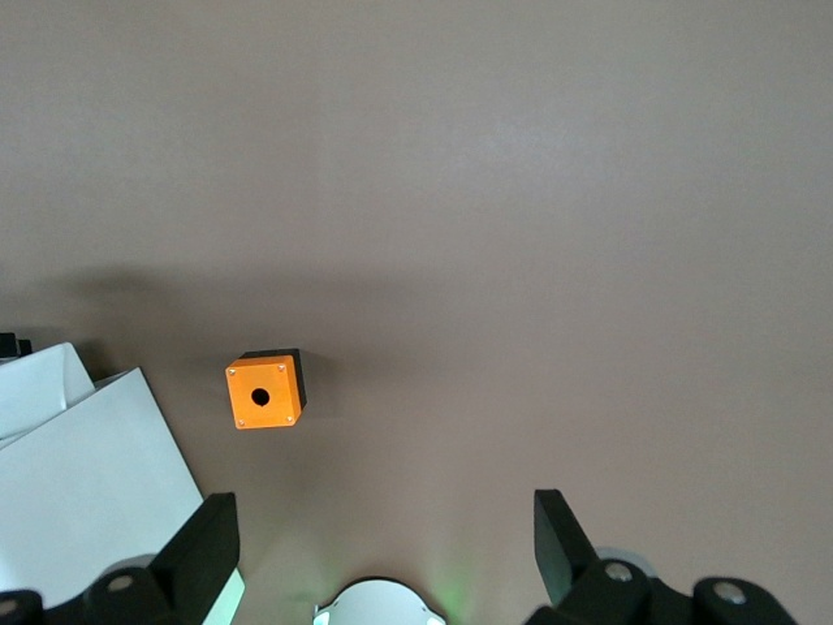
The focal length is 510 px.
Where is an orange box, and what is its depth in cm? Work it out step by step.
Location: (267, 393)
Endpoints: (262, 352), (269, 426)
Apparent size = √((269 - 262)² + (426 - 352)²) = 74 px
Real size ≈ 9.0 cm
Depth = focal length × real size / apparent size = 510 × 9.0 / 74 = 62.0 cm
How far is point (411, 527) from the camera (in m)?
0.70
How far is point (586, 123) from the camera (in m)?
0.57
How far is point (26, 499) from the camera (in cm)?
43.5
